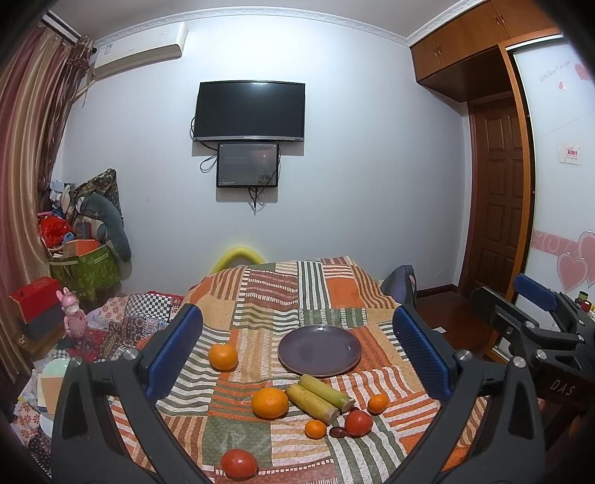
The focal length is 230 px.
Not the length, the width: how wide is the small screen?
Options: 238 millimeters | 397 millimeters
397 millimeters

How far back from the lens is the small dark fruit?
Options: 1040 millimeters | 258 millimeters | 518 millimeters
258 millimeters

between the small screen and the striped patchwork cloth which is further from camera
Options: the striped patchwork cloth | the small screen
the small screen

